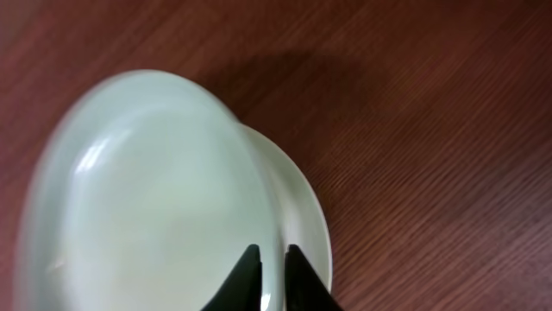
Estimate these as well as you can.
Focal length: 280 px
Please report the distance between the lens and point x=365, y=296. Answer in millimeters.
Maybe 181 mm.
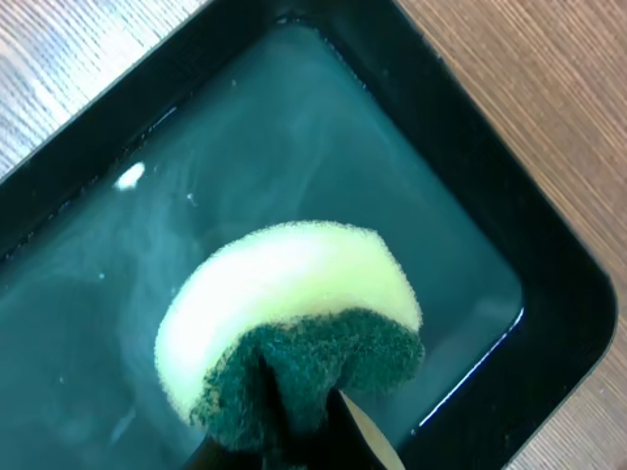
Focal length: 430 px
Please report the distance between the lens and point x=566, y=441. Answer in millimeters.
Maybe 215 mm.
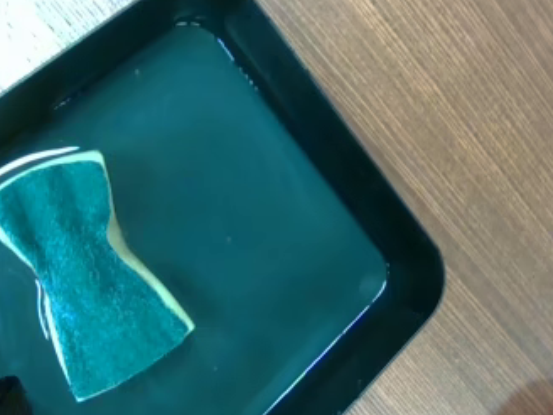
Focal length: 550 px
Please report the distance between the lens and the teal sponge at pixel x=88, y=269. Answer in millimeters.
Maybe 217 mm.
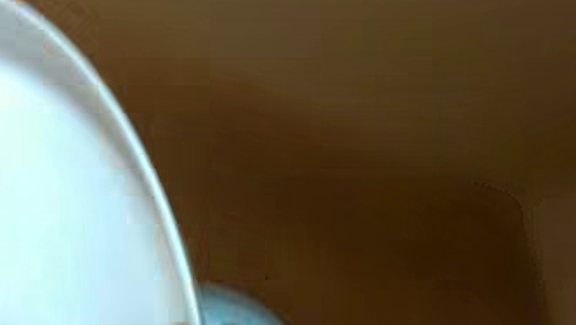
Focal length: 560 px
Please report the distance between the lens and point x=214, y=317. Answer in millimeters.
Maybe 398 mm.
